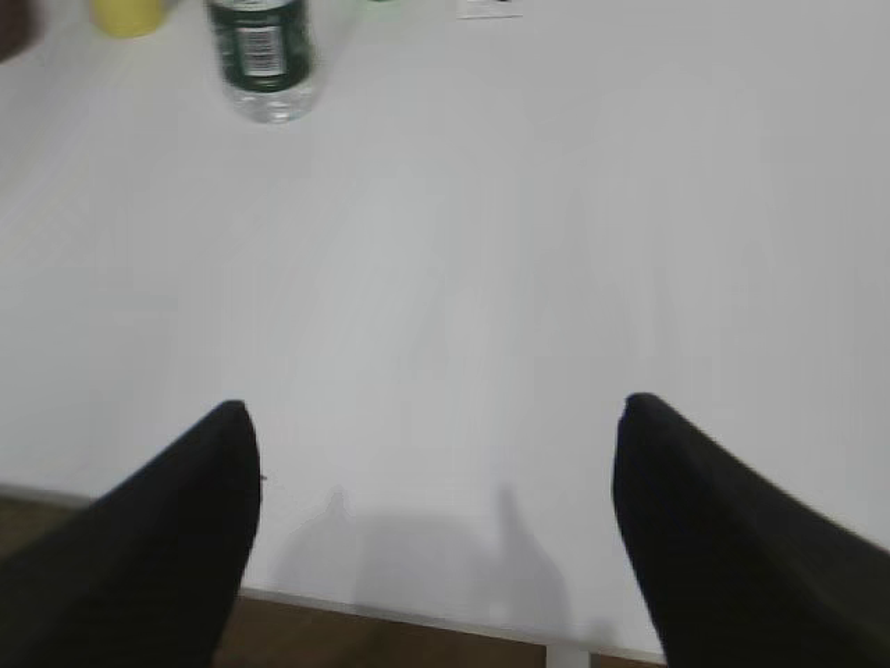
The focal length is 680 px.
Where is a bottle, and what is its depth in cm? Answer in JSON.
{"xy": [264, 45], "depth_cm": 38.5}
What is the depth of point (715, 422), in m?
0.301
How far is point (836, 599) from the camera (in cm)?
6.4
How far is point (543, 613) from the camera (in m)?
0.253
